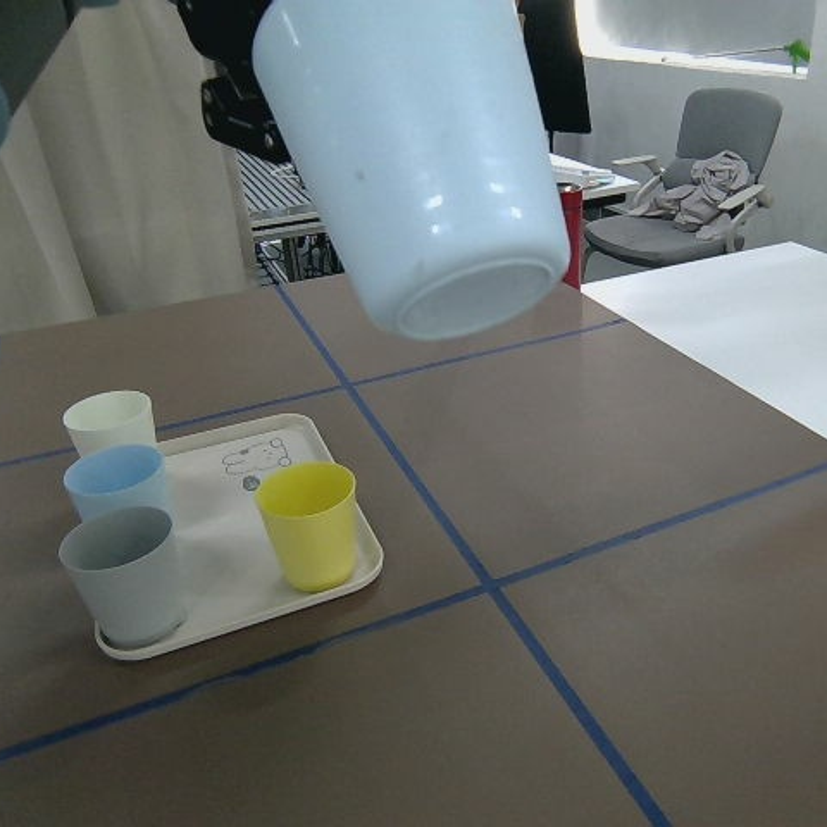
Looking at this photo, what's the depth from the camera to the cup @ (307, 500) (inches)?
25.4 inches
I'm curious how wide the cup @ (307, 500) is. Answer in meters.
0.067 meters
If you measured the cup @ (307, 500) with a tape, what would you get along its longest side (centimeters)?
10.1 centimeters
